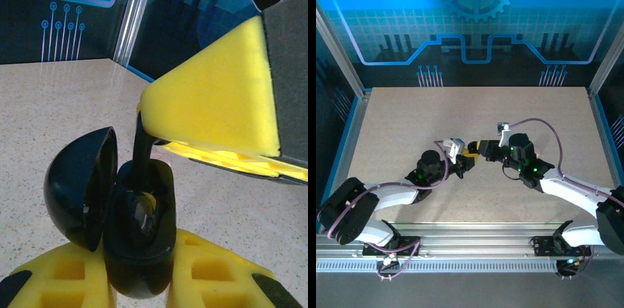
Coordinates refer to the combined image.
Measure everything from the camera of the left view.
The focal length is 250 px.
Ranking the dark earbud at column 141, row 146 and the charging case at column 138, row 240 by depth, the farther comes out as the dark earbud.
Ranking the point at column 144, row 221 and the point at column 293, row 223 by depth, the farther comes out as the point at column 293, row 223.
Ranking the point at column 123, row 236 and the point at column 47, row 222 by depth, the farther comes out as the point at column 47, row 222.
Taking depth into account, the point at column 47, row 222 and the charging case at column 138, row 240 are 24.1 cm apart.
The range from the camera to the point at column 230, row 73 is 6.3 cm.
